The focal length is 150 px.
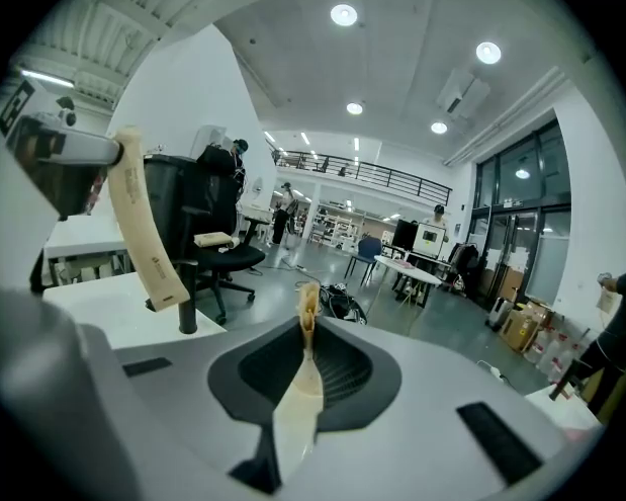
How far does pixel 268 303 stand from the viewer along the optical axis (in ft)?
4.381

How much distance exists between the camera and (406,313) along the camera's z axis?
1764 millimetres

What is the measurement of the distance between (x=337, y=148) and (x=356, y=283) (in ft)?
21.692

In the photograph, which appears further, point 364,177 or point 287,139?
point 287,139

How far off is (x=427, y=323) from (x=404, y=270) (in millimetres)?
1330

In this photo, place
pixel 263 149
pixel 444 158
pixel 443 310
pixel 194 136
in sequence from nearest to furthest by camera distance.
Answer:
1. pixel 194 136
2. pixel 443 310
3. pixel 263 149
4. pixel 444 158

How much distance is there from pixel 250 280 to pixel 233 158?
1244 mm

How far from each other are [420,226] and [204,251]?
2589mm

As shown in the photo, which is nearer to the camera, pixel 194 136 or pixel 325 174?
pixel 194 136

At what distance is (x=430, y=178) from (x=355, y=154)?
3514 mm

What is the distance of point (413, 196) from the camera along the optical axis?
15.785 ft

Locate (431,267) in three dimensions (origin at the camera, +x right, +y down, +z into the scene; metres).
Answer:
(1.815, 0.281, 2.014)

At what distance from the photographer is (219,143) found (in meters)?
1.946

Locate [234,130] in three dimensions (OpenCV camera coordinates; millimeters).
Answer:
(-1553, -2341, 2311)

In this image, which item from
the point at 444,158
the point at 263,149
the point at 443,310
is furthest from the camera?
the point at 444,158

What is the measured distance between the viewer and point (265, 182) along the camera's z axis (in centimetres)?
406.2

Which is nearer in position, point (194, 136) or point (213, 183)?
point (213, 183)

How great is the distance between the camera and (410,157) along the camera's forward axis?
493.1 cm

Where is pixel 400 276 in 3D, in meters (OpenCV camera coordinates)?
(1.539, 0.472, 2.463)

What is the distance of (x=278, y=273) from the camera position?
203.0 centimetres

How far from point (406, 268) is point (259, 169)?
400.3 cm

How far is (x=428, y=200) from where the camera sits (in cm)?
465.8

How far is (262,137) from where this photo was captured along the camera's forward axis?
3205 millimetres
